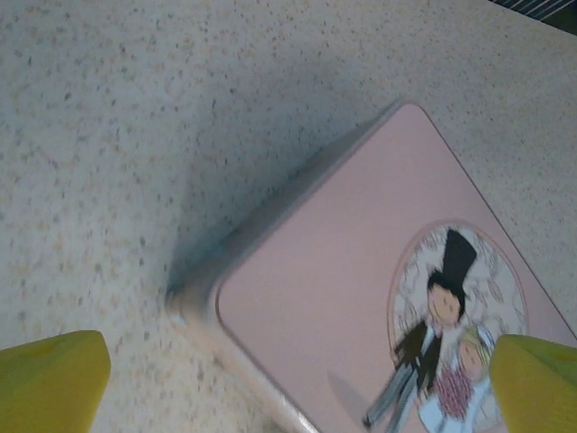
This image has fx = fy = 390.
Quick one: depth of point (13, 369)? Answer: 7.2 cm
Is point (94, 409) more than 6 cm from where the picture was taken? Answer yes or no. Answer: yes
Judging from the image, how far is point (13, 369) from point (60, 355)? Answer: 0.8 cm
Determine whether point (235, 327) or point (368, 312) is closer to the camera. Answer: point (235, 327)
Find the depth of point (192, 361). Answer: 22.4 cm
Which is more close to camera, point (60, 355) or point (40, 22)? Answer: point (60, 355)
